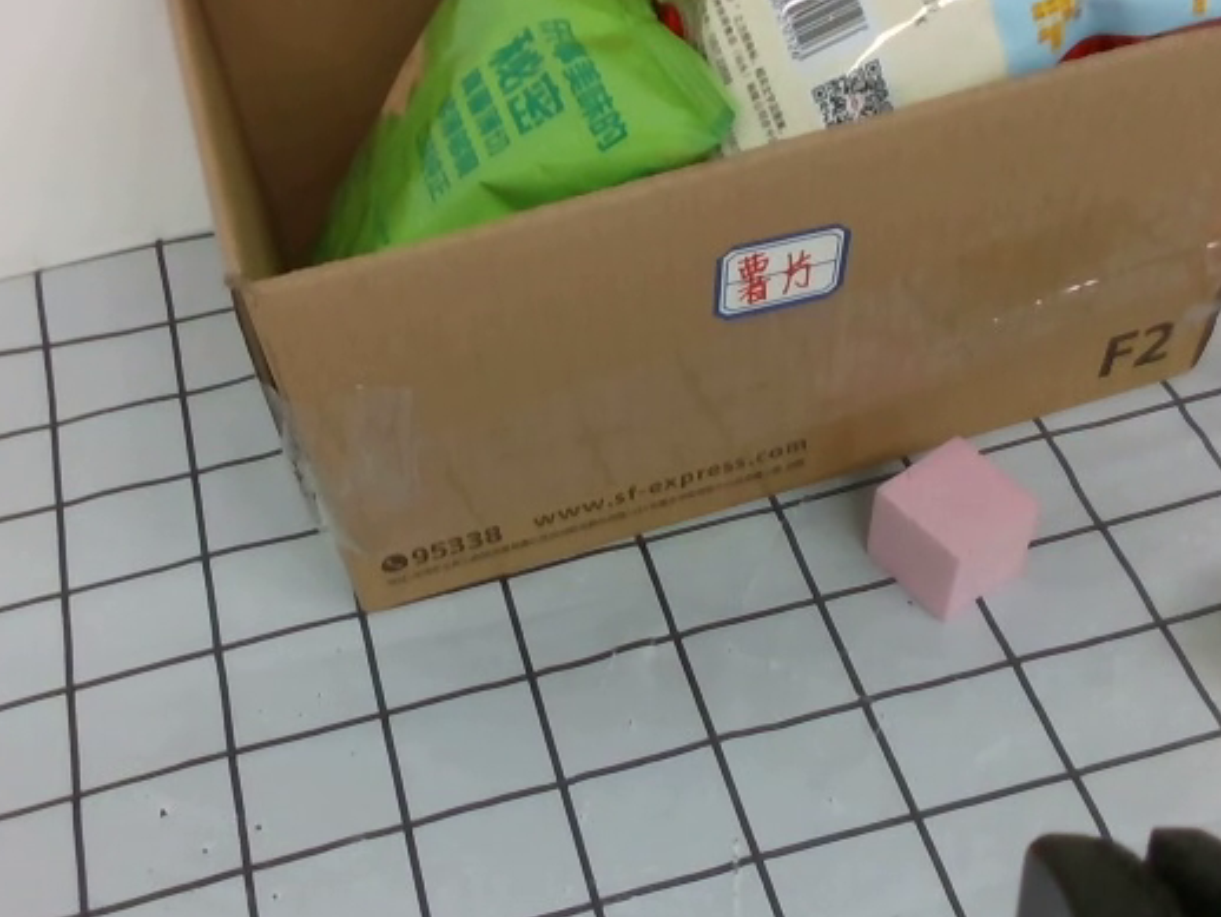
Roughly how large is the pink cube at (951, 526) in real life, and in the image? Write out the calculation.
Actual size ≈ 4.6 cm
Endpoints: (897, 581), (1004, 474)
Apparent size = sqrt((1004 - 897)^2 + (581 - 474)^2) = 151 px
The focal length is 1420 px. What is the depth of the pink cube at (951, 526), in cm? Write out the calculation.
Distance = focal length * actual size / apparent size = 1420 * 4.6 / 151 = 43.3 cm
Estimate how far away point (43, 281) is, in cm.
57.6
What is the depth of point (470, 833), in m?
0.422
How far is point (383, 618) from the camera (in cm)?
46.8
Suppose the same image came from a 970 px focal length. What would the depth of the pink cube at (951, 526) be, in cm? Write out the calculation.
Distance = focal length * actual size / apparent size = 970 * 4.6 / 151 = 29.5 cm
